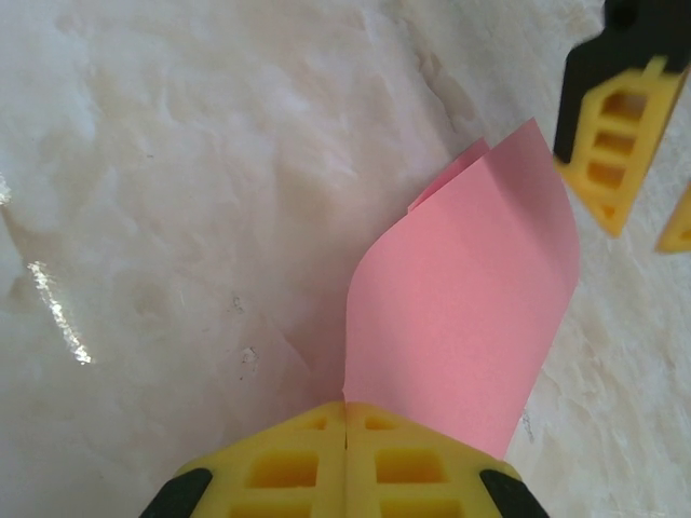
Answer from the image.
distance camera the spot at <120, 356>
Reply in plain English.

The camera's distance to the spot at <120, 356> comes out to 10.6 centimeters.

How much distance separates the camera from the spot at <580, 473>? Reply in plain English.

The distance between the lens and the spot at <580, 473> is 19.7 centimeters.

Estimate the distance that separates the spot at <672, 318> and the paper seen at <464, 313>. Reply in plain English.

Between the spot at <672, 318> and the paper seen at <464, 313>, the distance is 22.4 centimeters.

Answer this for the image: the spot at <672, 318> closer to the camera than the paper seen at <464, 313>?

no

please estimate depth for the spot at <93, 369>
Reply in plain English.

The estimated depth of the spot at <93, 369> from the camera is 10.2 centimeters.

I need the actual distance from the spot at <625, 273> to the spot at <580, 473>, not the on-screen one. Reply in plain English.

Measured point to point, the spot at <625, 273> and the spot at <580, 473> are 13.9 centimeters apart.

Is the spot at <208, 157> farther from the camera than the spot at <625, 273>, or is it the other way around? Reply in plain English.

Measured from the camera, the farther of the spot at <208, 157> and the spot at <625, 273> is the spot at <625, 273>.

